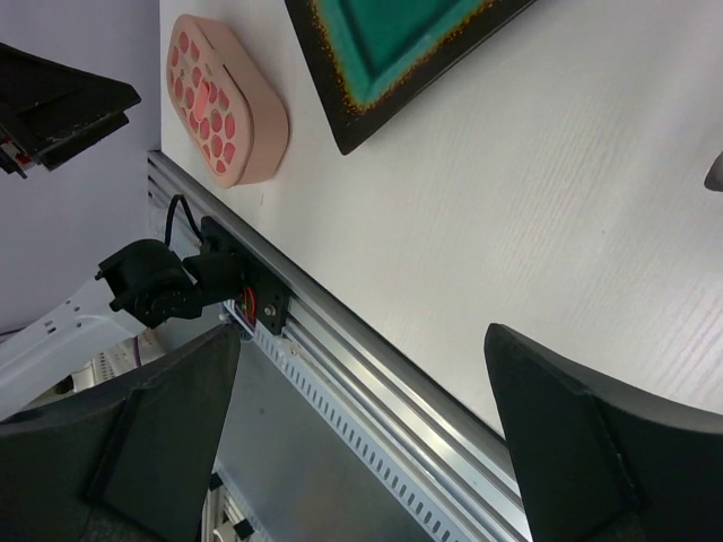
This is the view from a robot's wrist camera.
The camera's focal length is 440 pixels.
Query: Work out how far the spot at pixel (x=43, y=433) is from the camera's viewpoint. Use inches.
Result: ~2.4 inches
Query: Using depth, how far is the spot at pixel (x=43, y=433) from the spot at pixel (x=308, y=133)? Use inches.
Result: ~15.3 inches
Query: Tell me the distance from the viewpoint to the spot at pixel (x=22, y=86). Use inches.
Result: ~10.9 inches
